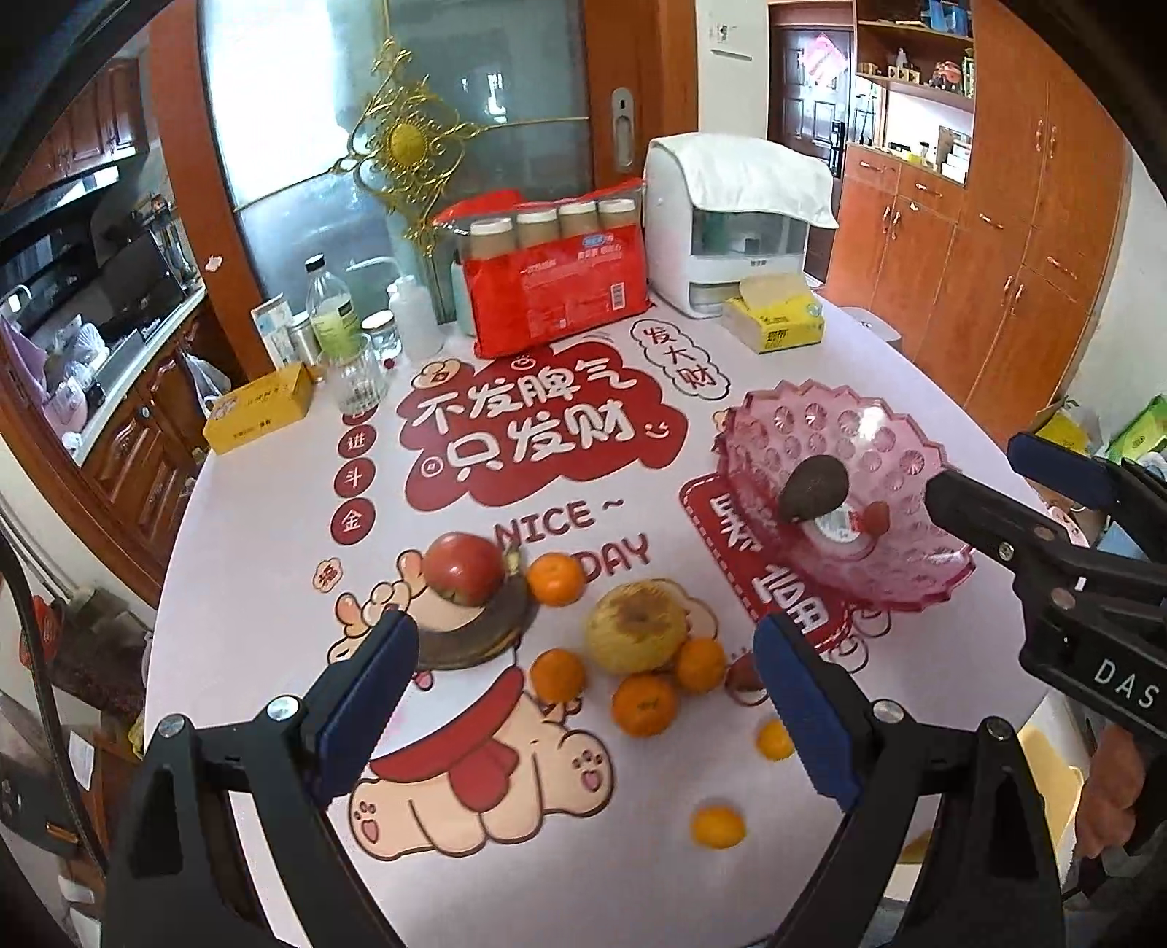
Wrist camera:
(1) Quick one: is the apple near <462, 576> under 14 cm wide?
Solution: Yes.
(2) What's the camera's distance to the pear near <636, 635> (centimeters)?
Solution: 28.0 cm.
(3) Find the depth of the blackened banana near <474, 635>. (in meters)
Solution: 0.316 m.
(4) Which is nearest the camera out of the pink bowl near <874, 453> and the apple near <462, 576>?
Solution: The apple.
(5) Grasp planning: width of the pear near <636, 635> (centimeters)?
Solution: 6.8 cm.
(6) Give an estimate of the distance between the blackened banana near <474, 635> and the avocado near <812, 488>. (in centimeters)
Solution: 31.3 cm.
